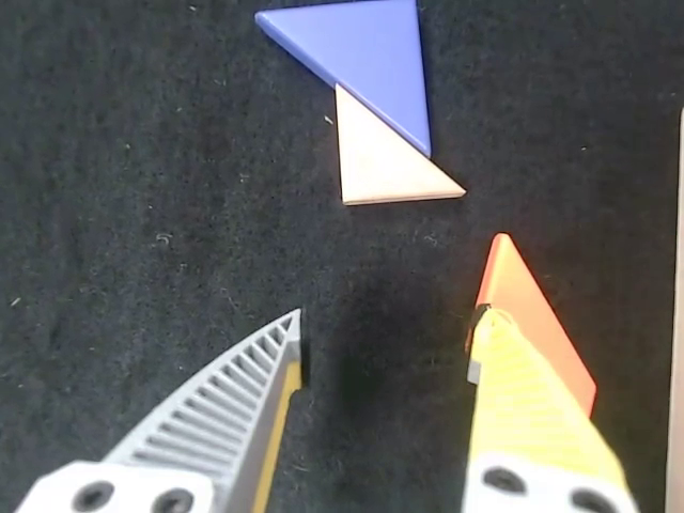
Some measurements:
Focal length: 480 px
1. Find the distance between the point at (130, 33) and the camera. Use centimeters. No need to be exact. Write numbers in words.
fifteen centimetres
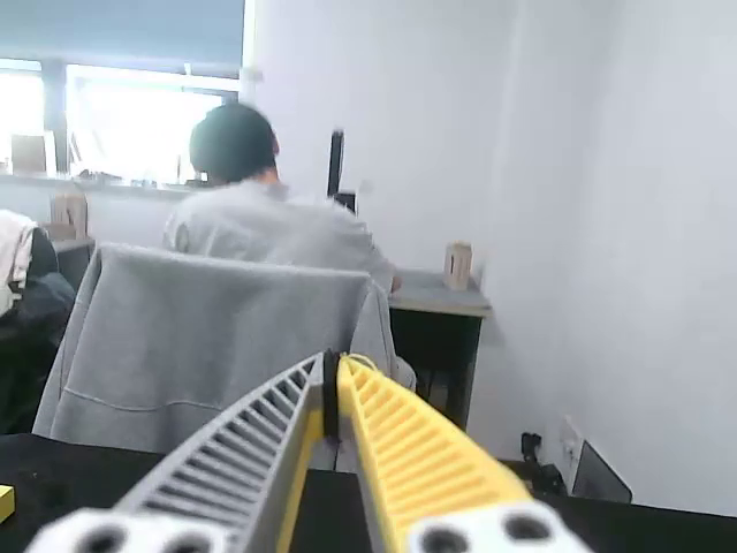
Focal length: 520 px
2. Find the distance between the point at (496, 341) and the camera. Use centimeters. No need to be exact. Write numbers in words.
one hundred eighty-six centimetres
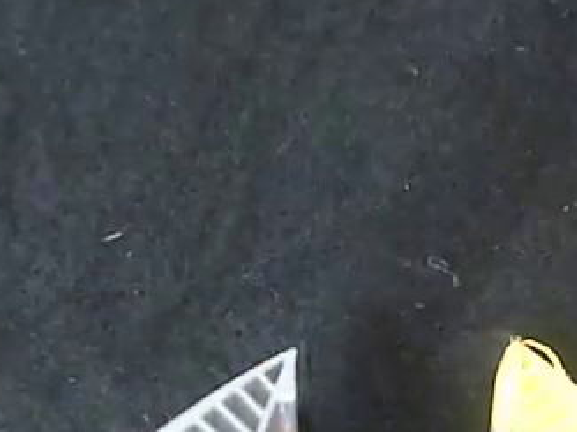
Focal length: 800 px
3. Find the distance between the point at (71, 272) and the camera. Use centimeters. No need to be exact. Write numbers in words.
fourteen centimetres
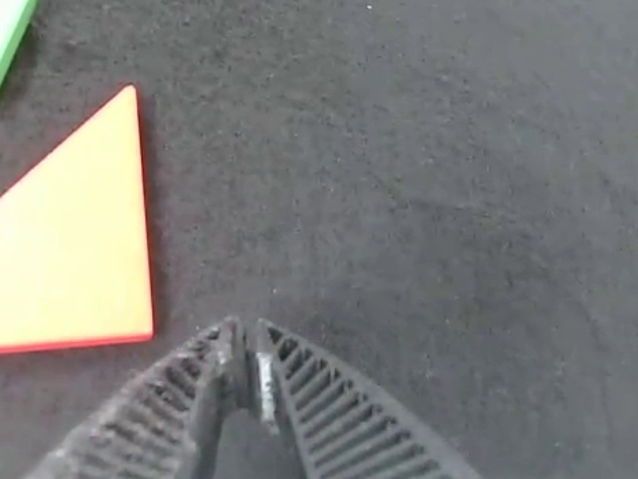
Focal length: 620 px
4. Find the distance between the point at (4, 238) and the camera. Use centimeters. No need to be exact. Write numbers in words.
fourteen centimetres
